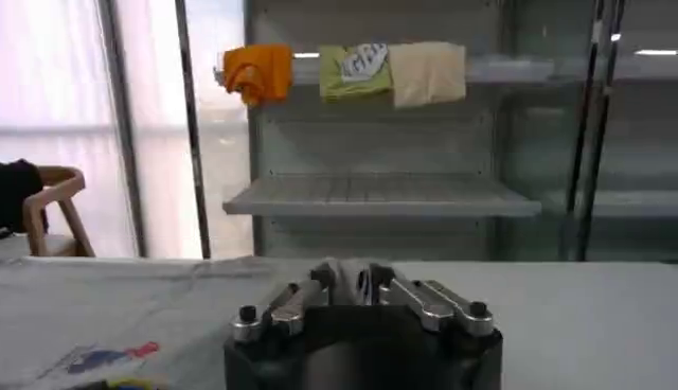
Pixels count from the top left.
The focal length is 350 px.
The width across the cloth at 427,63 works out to 19 cm.
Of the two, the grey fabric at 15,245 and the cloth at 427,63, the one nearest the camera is the cloth.
